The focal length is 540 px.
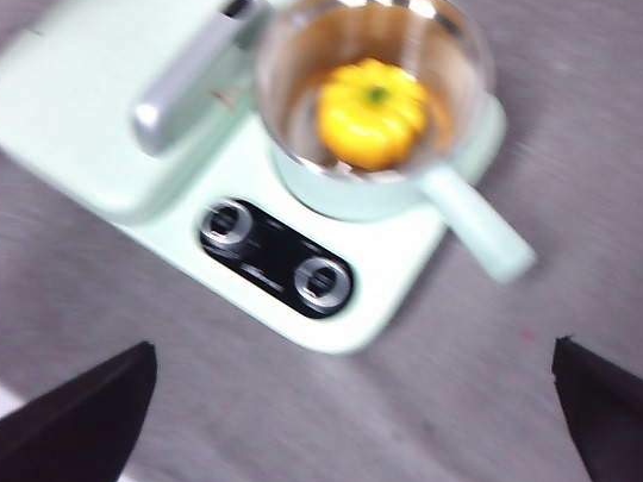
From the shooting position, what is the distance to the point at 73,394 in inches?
3.90

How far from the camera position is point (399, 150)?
0.374 meters

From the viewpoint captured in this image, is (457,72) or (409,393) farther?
(409,393)

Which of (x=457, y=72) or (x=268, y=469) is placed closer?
(x=457, y=72)

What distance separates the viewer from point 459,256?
17.76 inches

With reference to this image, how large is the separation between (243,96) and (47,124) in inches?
5.57

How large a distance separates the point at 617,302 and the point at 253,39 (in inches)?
14.10

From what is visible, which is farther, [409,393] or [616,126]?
[616,126]

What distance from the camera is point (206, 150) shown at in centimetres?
41.5

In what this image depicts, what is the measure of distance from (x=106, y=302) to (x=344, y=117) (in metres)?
0.249

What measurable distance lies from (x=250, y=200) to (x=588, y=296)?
11.31 inches

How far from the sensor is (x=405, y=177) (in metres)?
0.328

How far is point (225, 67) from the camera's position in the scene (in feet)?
1.307

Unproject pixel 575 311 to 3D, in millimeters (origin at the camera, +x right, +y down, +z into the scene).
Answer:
(209, 58, 433)

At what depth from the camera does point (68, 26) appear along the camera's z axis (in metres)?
0.424

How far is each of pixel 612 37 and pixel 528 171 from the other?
17.3 centimetres

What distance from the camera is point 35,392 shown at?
0.435 meters

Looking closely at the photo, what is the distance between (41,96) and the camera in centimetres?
40.8

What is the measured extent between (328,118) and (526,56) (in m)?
0.247

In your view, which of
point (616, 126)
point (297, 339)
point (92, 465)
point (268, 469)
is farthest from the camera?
point (616, 126)

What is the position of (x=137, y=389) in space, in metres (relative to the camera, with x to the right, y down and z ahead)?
(-0.039, 0.031, 0.117)

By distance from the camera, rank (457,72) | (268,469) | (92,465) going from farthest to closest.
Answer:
(268,469), (457,72), (92,465)

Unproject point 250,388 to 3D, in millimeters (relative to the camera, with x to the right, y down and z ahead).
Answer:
(-55, 116, 428)
